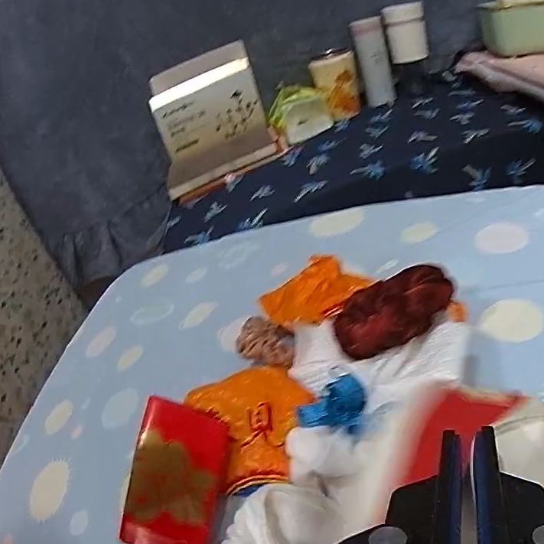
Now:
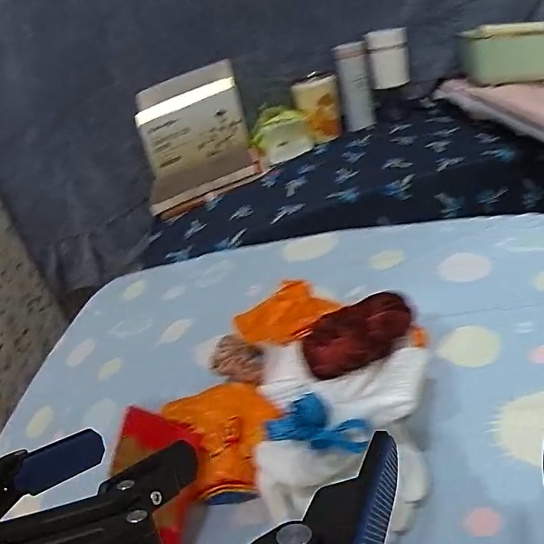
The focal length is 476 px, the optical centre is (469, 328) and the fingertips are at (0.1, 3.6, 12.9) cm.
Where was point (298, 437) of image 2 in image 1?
[333, 422]
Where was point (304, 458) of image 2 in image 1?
[341, 445]
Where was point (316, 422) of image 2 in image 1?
[352, 406]
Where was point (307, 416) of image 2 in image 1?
[342, 400]
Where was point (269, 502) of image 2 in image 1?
[304, 493]
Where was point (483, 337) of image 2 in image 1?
[526, 311]
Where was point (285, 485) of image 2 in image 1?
[321, 474]
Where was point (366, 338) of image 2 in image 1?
[404, 314]
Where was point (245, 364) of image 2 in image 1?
[274, 346]
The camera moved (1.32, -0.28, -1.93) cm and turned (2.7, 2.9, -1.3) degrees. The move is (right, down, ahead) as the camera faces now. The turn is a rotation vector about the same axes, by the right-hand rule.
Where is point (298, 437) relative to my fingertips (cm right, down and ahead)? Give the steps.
In image 1: (333, 422)
Lens distortion: too large to triangulate
Depth: about 25.8 cm
Right of the camera: about -9.9 cm
Down from the camera: about 6.3 cm
Offset = (right, down, depth) - fingertips = (-9.9, 6.3, 25.8) - (0.1, 3.6, 12.9) = (-10.0, 2.7, 12.9) cm
Is that point where the fingertips would close? no
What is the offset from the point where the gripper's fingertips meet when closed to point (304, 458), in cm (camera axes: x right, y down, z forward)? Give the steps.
In image 1: (341, 445)
Lens distortion: too large to triangulate
Depth: about 26.0 cm
Right of the camera: about -9.7 cm
Down from the camera: about 7.7 cm
Offset = (right, down, depth) - fingertips = (-9.7, 7.7, 26.0) - (0.1, 3.6, 12.9) = (-9.8, 4.1, 13.1) cm
Is that point where the fingertips would close? no
